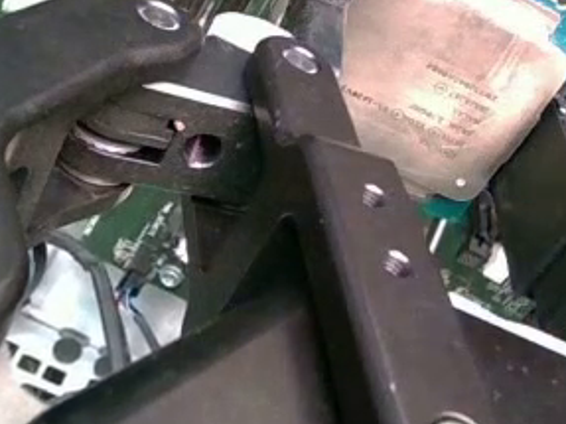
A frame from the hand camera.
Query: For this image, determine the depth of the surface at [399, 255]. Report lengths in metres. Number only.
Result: 0.08
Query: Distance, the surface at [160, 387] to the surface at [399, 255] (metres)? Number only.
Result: 0.03
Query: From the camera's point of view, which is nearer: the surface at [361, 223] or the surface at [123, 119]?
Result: surface at [361, 223]
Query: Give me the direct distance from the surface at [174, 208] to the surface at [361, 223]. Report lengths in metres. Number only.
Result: 0.18
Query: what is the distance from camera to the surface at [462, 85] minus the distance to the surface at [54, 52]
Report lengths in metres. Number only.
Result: 0.05
